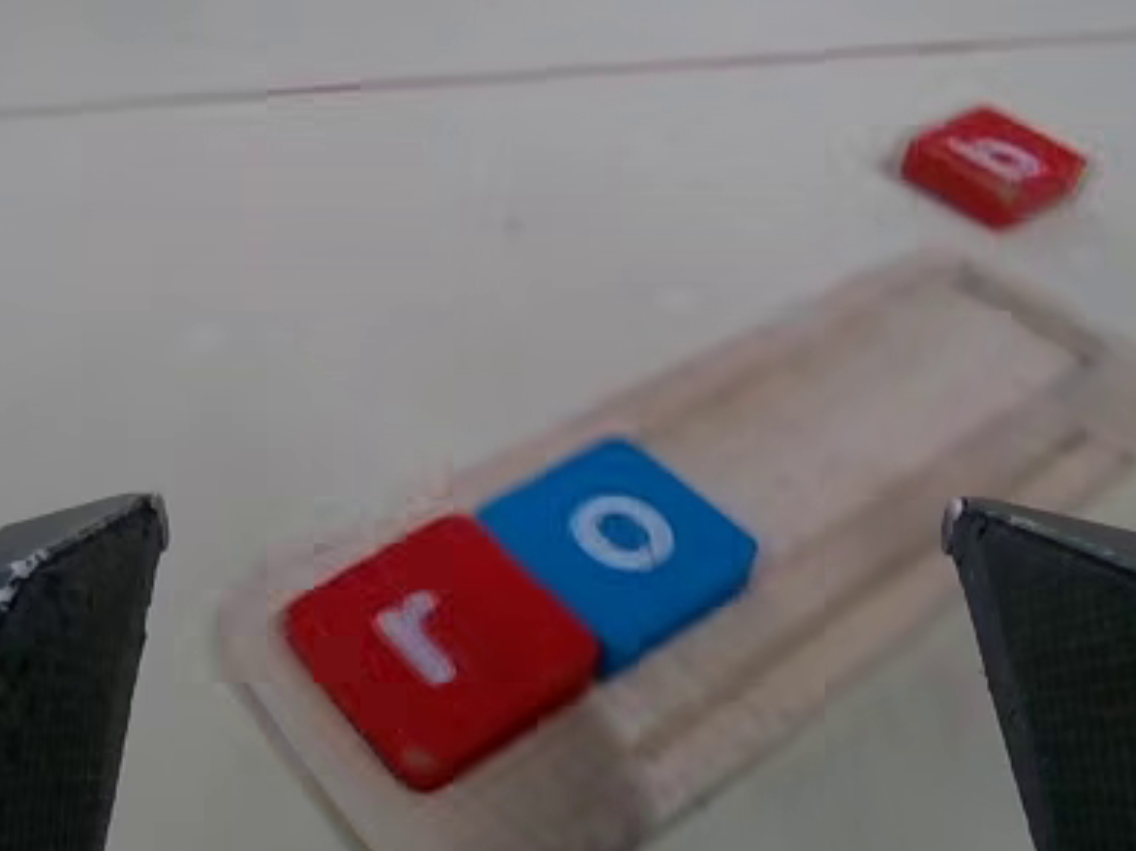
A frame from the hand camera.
Report x, y, z in inches for the blue tile, relative to the camera, with axes x right, y up, z backward. (0.9, -0.4, -6.4)
